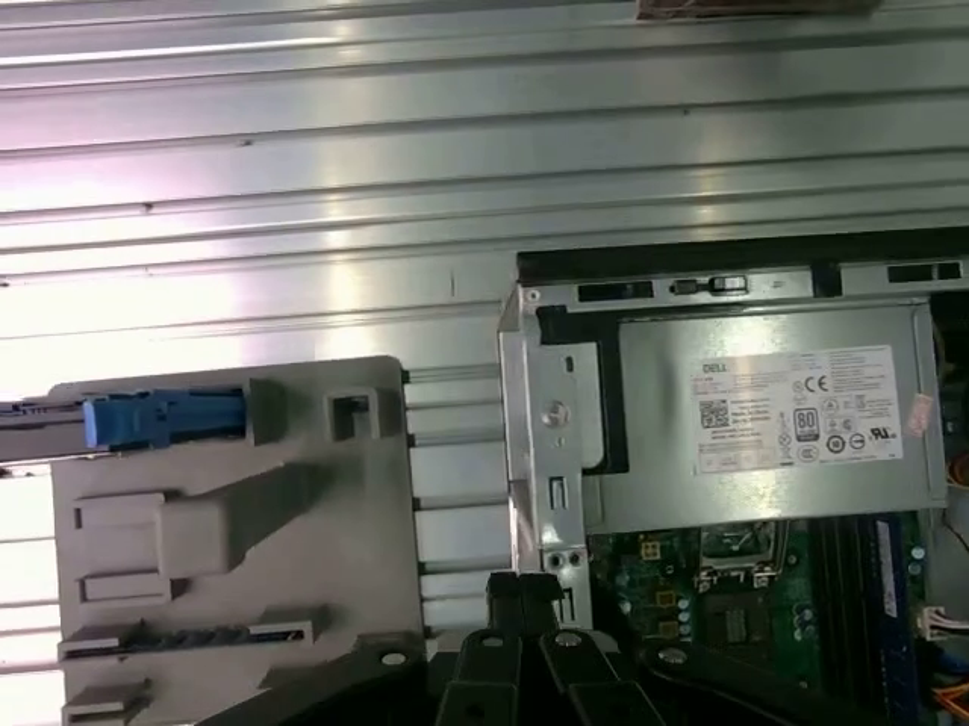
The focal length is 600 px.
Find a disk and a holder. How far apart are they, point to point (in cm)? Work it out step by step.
Disk: pixel (159, 419), depth ≈ 24.2 cm
Holder: pixel (229, 515), depth ≈ 23.1 cm
Difference across the image ≈ 4.9 cm
Depth difference = 24.2 - 23.1 = 1.1 cm
Distance = √(difference across the image² + depth difference²) = √(4.9² + 1.1²) = 5.0 cm
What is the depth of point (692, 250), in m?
0.209
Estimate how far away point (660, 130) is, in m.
0.387
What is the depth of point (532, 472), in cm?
20.5
